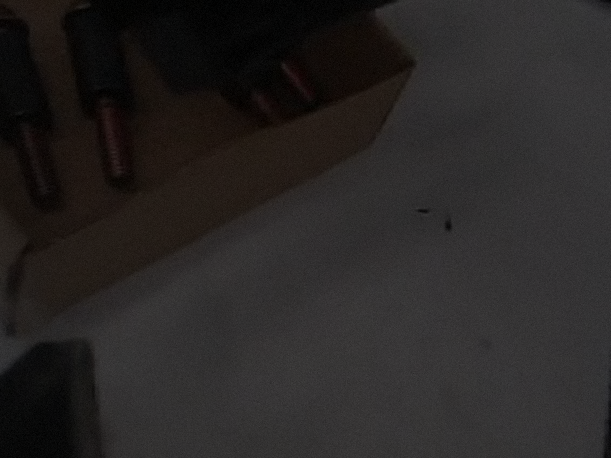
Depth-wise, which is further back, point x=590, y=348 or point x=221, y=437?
Point x=590, y=348 is further.
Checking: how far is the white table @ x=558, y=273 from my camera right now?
0.388 meters from the camera.
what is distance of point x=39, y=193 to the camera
Looks like 0.345 meters.
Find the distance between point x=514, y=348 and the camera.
About 0.367 meters.
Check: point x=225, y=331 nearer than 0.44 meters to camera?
Yes
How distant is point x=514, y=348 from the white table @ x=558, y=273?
About 0.039 meters apart.
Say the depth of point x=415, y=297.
0.367 meters.
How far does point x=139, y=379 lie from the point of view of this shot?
Around 0.327 meters.
